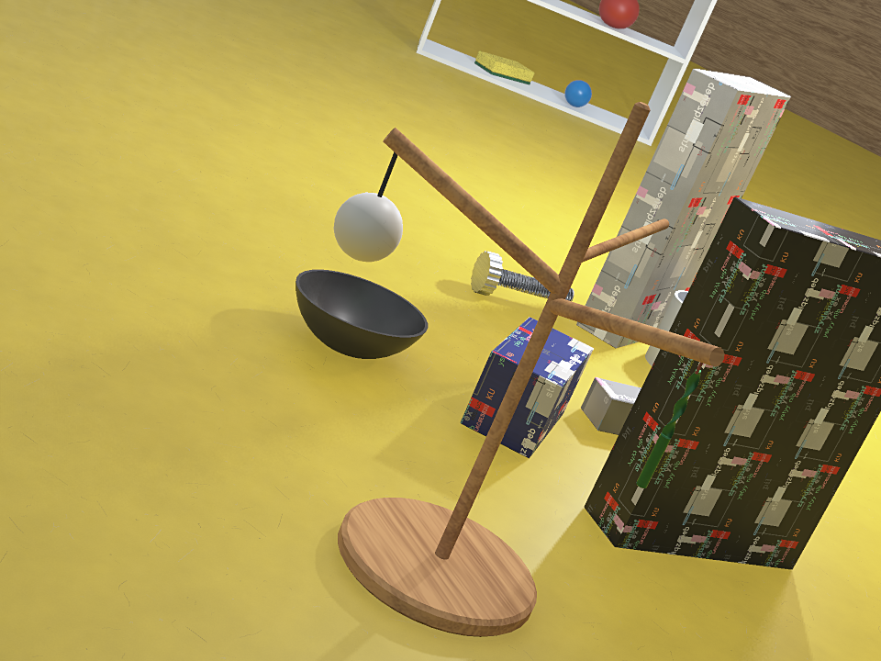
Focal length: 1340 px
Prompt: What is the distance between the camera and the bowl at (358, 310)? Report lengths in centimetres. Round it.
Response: 126 centimeters.

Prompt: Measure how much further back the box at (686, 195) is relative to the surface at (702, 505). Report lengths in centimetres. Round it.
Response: 38 centimeters.

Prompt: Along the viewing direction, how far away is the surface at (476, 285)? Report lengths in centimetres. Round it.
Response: 149 centimeters.

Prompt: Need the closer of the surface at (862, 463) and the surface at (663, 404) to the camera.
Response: The surface at (663, 404).

